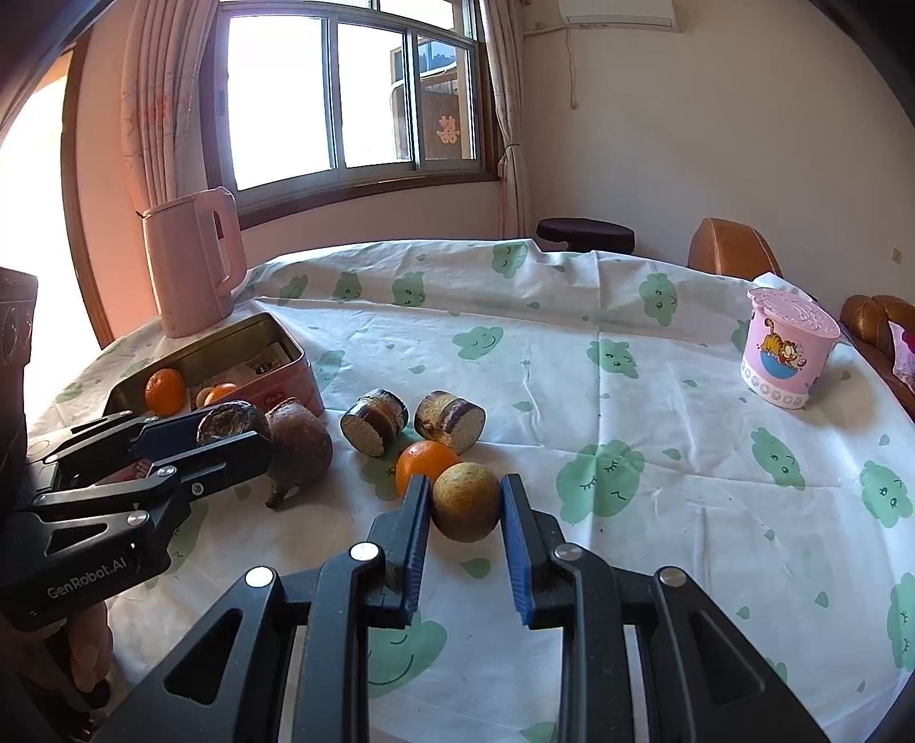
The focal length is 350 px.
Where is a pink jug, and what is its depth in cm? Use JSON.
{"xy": [192, 279], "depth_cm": 39.2}
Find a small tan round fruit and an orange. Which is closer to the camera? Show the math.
Small tan round fruit: at (465, 491), depth ≈ 10.7 cm
Orange: at (424, 458), depth ≈ 16.9 cm
Depths: 10.7 < 16.9
Closer: small tan round fruit
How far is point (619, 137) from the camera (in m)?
1.67
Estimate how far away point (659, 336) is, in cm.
31.7
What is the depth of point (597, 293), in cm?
34.0
